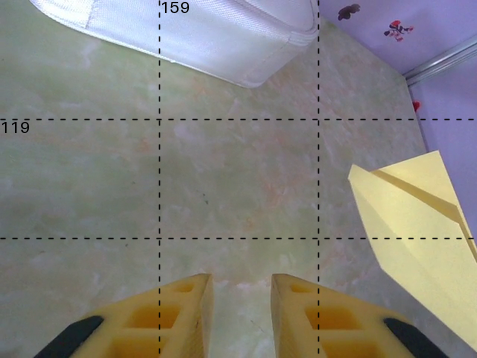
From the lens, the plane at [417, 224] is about 237 mm away.
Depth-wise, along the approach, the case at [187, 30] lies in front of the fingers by 206 mm.
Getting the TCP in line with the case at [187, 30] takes 48 mm left and 61 mm up.
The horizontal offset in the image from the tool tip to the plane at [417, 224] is 143 mm right.
